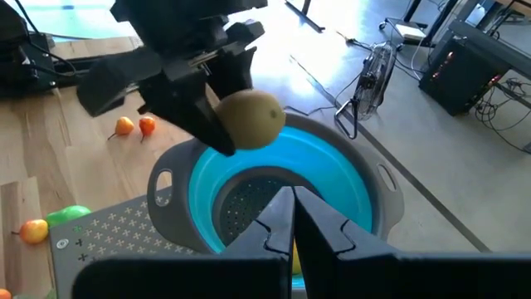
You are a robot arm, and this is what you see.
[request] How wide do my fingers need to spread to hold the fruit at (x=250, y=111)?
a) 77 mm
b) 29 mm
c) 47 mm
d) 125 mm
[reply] c)
